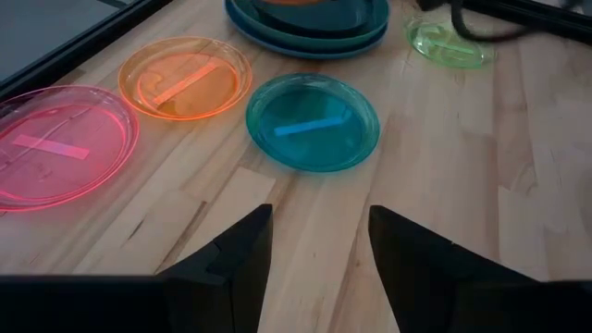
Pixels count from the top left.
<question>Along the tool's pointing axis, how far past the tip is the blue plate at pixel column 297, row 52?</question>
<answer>350mm</answer>
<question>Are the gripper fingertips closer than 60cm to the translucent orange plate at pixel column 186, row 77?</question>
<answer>yes</answer>
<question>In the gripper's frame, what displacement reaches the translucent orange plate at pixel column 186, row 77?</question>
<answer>left by 155mm, up by 36mm, forward by 305mm</answer>
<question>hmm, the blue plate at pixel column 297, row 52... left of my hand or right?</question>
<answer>left</answer>
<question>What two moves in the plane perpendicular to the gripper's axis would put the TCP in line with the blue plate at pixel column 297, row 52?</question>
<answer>left by 12mm, up by 67mm</answer>
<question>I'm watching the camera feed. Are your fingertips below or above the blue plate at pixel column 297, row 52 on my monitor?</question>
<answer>below</answer>
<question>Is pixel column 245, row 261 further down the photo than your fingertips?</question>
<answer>yes</answer>
